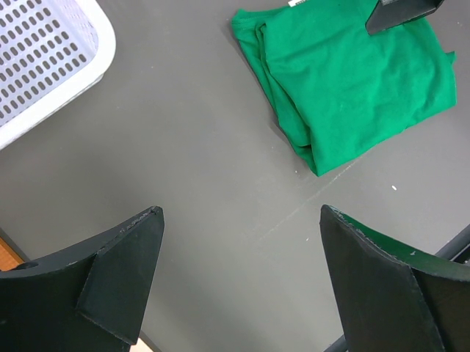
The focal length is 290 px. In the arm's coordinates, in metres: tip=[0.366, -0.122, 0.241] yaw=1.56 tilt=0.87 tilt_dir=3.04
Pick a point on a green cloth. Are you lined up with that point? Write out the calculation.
Green cloth: at (345, 89)
Going straight down, the gripper lands at: (225, 190)
Gap right in the picture ≈ 0.150 m
Gap up in the picture ≈ 0.126 m
Picture right, in the arm's axes = (cos(yaw), sin(yaw)) = (cos(1.56), sin(1.56)) = (0.011, 1.000)
Picture up, in the arm's axes = (-sin(yaw), cos(yaw)) = (-1.000, 0.011)
Move = gap right * picture right + gap up * picture up = 0.150 * (0.011, 1.000) + 0.126 * (-1.000, 0.011) = (-0.124, 0.151) m
Target = tip + move = (0.366, -0.122) + (-0.124, 0.151) = (0.242, 0.029) m
Distance to move = sqrt((-0.124)^2 + 0.151^2) = 0.195 m
Lined up (within 0.02 m)? 0.195 >= 0.02, so no
